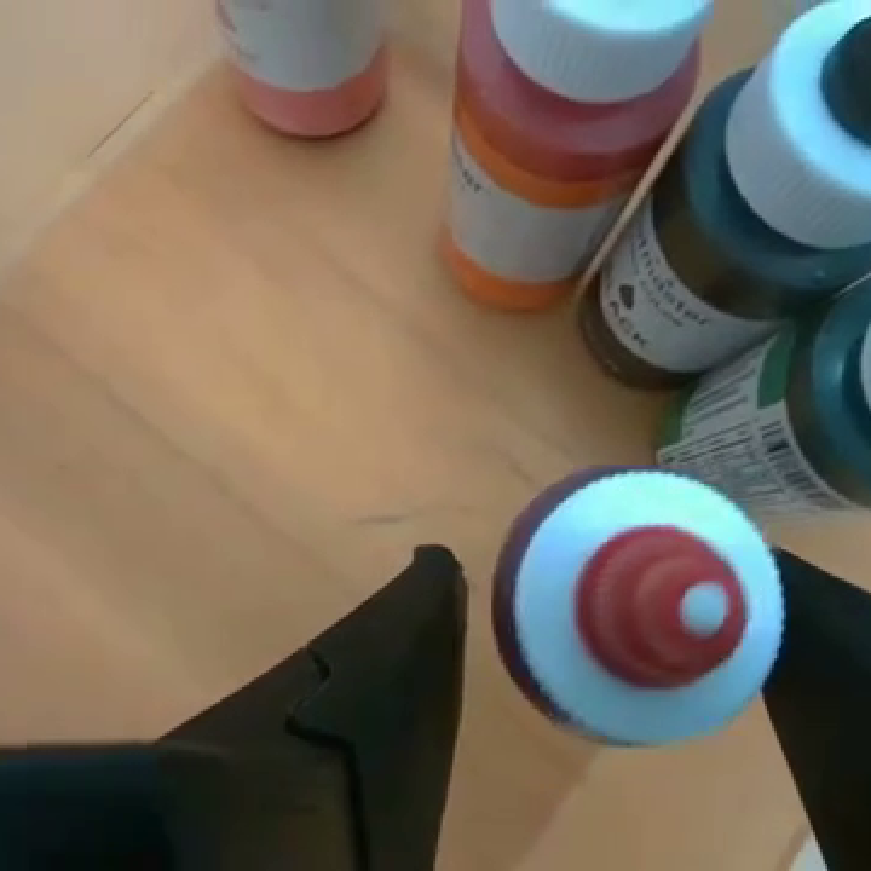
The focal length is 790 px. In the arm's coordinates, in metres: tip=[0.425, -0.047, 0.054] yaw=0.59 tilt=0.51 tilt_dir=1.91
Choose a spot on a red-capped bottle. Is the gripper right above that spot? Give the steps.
Red-capped bottle: at (632, 603)
Going straight down, the gripper lands at: (608, 573)
Offset right in the picture: about -0.006 m, after correcting for the viewing angle (in raw pixels, the point is right of the landing spot)
Offset up in the picture: about -0.002 m
Picture right, in the arm's axes = (cos(yaw), sin(yaw)) = (cos(0.59), sin(0.59)) = (0.831, 0.556)
Picture up, in the arm's axes = (-sin(yaw), cos(yaw)) = (-0.556, 0.831)
Move = offset right * picture right + offset up * picture up = -0.006 * (0.831, 0.556) + (-0.002) * (-0.556, 0.831) = (-0.004, -0.005) m
New position = tip + move = (0.425, -0.047) + (-0.004, -0.005) = (0.421, -0.052) m
Distance to move = sqrt((-0.004)^2 + (-0.005)^2) = 0.006 m
Lined up (within 0.02 m)? 0.006 < 0.02, so yes
